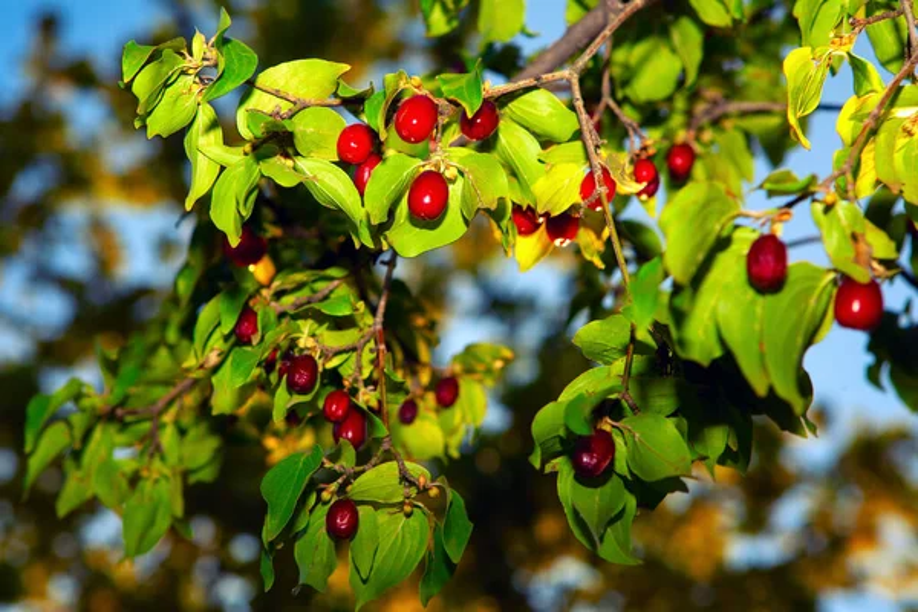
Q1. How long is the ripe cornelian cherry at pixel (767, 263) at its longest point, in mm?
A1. The true length of the ripe cornelian cherry at pixel (767, 263), not its pixel size, is 17mm.

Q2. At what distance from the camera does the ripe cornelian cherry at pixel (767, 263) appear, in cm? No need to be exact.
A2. Seen from the camera, the ripe cornelian cherry at pixel (767, 263) lies at a depth of 40cm.

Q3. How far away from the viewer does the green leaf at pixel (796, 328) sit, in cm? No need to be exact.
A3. The green leaf at pixel (796, 328) appears at a camera distance of 40cm.

